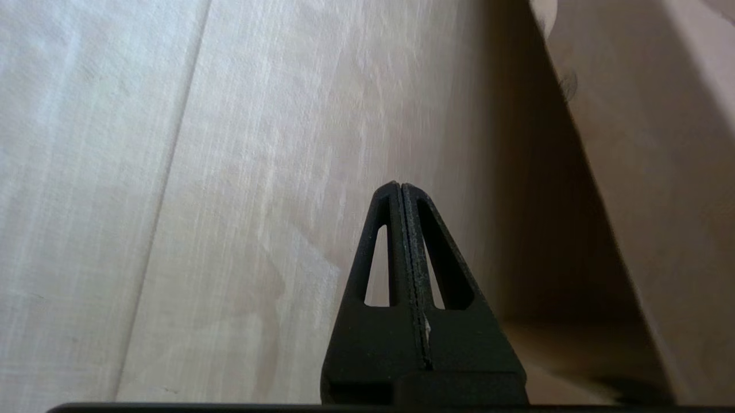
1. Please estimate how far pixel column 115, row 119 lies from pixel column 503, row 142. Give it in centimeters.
Approximately 25.0 cm.
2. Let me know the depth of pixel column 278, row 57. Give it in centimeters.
20.8 cm from the camera.
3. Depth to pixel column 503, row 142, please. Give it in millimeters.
286 mm or so.
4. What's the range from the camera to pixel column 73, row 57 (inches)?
Depth: 6.3 in.
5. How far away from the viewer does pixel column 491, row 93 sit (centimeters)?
28.2 cm from the camera.
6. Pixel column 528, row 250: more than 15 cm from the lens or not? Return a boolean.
True
